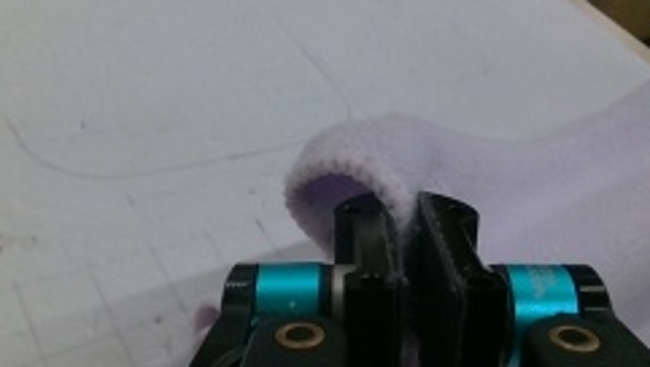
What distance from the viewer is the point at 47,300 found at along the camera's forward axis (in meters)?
0.163

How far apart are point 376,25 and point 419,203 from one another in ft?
0.888

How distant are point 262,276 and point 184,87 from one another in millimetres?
182

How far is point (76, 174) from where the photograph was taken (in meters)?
0.199

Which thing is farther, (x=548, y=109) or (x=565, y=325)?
(x=548, y=109)

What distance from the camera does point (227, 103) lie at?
0.831ft

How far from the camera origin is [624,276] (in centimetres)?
18.8

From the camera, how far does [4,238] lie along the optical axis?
0.172 meters

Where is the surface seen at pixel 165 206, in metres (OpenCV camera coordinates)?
(-0.054, 0.008, 0.201)

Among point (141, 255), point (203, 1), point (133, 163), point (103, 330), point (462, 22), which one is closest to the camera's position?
point (103, 330)

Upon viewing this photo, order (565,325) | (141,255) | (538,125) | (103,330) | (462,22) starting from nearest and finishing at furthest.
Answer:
(565,325), (103,330), (141,255), (538,125), (462,22)

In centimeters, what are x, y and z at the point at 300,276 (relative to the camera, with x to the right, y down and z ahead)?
(-0.3, 1.4, 8.5)

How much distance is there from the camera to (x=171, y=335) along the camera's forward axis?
0.167 metres

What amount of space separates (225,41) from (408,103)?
0.096 metres

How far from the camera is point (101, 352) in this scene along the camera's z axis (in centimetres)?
15.7

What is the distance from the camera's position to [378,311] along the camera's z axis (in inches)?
3.08

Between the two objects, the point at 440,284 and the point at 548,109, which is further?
the point at 548,109

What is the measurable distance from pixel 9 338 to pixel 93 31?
0.499 ft

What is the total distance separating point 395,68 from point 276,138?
0.352 ft

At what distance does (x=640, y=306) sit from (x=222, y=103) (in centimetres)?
20.1

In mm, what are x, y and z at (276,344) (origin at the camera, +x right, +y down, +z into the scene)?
(-6, 19, 67)

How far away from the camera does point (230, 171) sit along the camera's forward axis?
0.224 m

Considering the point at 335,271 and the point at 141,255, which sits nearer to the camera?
the point at 335,271
